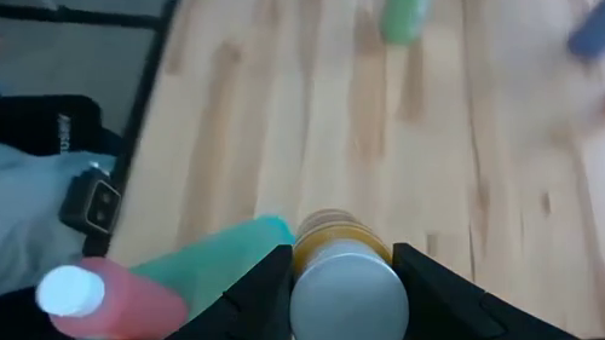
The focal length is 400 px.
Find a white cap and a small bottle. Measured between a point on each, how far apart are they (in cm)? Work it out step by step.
White cap: pixel (70, 287), depth ≈ 22.0 cm
Small bottle: pixel (399, 5), depth ≈ 44.2 cm
Gap across the image ≈ 35.5 cm
Depth gap = 44.2 − 22.0 = 22.2 cm
Total distance = √(gap across the image² + depth gap²) = √(35.5² + 22.2²) = 41.9 cm
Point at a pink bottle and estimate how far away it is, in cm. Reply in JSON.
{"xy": [105, 304], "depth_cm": 23.8}
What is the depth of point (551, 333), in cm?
6.1
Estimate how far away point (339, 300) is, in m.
0.086
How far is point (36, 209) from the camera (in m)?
0.410
